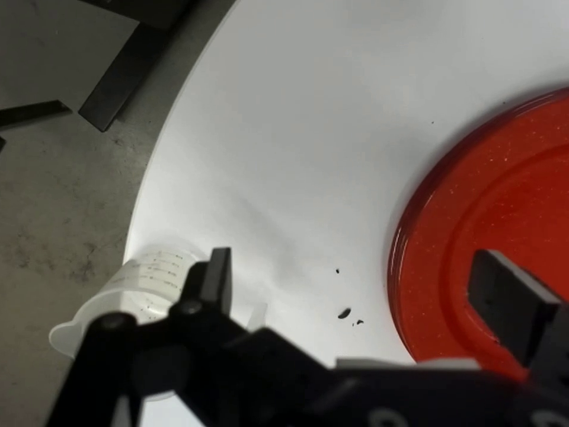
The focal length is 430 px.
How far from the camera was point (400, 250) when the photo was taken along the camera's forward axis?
1.026 feet

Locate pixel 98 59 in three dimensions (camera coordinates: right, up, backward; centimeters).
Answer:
(-43.7, 36.2, -100.7)

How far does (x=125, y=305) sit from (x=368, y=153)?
0.194 meters

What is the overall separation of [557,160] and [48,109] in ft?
1.317

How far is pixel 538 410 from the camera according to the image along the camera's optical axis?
0.076m

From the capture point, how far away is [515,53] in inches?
11.71

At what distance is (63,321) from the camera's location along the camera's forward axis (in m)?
1.242

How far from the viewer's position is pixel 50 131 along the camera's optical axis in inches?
41.66

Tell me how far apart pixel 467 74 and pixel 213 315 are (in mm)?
264

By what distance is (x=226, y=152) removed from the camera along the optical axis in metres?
0.314

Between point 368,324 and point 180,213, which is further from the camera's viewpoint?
point 368,324

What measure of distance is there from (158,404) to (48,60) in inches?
36.35

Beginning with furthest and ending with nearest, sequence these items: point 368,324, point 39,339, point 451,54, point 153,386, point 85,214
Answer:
point 39,339
point 85,214
point 368,324
point 451,54
point 153,386

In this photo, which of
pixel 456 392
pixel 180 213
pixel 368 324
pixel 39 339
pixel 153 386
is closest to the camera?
pixel 456 392

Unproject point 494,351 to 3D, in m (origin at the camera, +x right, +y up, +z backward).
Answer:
(0.168, -0.111, -0.357)

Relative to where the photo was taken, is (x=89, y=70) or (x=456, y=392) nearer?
(x=456, y=392)

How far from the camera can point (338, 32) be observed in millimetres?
289

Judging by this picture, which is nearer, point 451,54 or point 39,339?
point 451,54

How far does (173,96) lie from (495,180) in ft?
2.912

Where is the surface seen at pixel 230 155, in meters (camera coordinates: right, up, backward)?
(-0.040, 0.042, -0.315)

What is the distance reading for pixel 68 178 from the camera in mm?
1102

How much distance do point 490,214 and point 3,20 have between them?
43.76 inches

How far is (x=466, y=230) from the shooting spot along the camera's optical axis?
12.45 inches
